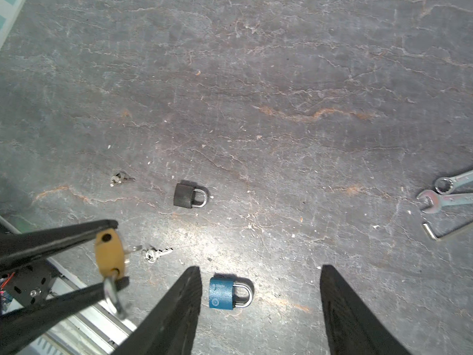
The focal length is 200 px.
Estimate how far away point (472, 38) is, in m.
0.28
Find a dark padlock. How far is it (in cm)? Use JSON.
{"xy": [185, 191], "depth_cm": 30.9}
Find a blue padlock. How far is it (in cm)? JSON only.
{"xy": [222, 285], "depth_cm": 29.0}
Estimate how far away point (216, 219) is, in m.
0.31
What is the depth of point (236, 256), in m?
0.30
